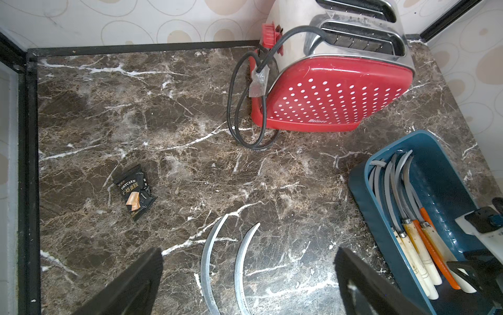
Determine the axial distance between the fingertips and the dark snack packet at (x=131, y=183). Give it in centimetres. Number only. 19.5
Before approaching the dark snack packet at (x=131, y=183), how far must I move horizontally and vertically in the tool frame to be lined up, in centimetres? left 20.7, down 9.0
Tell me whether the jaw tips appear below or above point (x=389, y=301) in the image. above
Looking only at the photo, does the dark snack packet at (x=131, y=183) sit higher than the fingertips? yes
